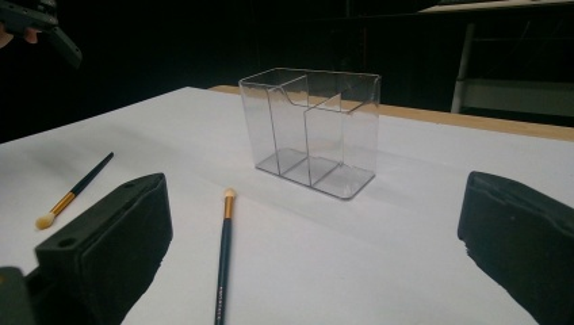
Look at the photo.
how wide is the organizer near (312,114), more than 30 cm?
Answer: No.
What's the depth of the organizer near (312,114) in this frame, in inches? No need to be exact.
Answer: Approximately 10 in.
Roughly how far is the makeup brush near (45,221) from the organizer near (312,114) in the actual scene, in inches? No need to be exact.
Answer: Approximately 11 in.
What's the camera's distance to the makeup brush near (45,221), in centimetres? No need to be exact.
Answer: Approximately 28 cm.
